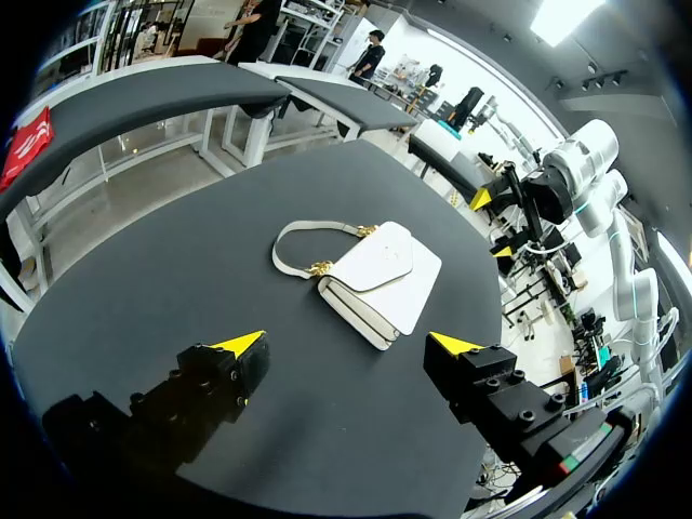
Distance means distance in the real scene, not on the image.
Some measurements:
The straight-line distance between pixel (529, 221) and pixel (328, 64) is 4.42 m.
The distance from the camera to pixel (164, 196) is 1.12 m.
Seen from the camera, pixel (276, 241) lies at a depth of 0.33 m.
